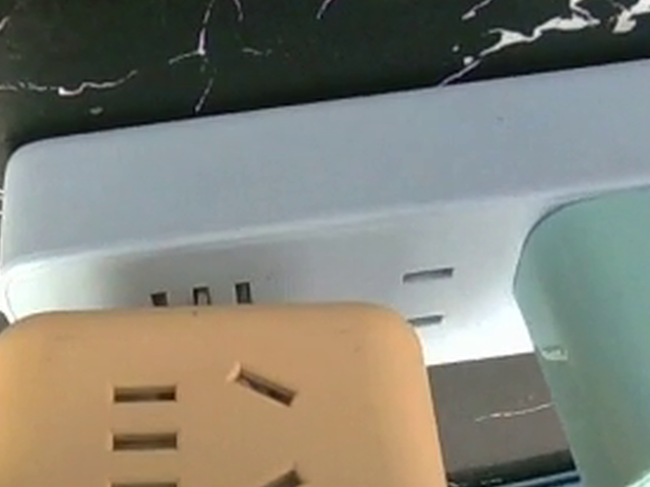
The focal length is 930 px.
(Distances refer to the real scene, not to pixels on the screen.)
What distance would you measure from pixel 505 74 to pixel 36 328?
0.085 m

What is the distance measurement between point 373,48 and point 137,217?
4.4 cm

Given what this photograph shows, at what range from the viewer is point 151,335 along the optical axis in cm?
11.6

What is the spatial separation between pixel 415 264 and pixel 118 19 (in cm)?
5.6

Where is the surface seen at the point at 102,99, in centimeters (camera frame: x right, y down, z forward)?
(-3.4, -2.2, 14.3)

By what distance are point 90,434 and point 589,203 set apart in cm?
7.8

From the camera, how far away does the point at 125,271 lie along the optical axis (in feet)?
0.439

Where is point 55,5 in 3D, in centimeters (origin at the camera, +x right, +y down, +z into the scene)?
(-3.7, -3.2, 12.8)

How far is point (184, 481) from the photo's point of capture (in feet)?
0.345

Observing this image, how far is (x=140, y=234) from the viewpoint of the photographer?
13.2 centimetres

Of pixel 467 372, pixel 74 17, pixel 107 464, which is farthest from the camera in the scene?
pixel 467 372

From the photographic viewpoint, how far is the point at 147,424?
0.358 feet

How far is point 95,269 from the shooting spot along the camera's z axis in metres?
0.133

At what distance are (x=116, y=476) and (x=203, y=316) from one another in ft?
0.080

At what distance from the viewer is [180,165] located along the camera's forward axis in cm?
14.0

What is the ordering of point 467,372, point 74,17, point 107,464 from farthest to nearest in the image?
point 467,372
point 74,17
point 107,464

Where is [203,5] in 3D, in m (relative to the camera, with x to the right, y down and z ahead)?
(-0.017, -0.033, 0.133)

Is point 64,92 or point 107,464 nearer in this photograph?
point 107,464

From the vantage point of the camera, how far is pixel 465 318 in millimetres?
157

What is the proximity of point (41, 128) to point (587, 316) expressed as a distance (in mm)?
86

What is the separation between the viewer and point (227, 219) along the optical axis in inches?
5.27

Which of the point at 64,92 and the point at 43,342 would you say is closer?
the point at 43,342

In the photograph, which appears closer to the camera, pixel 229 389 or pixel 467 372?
pixel 229 389
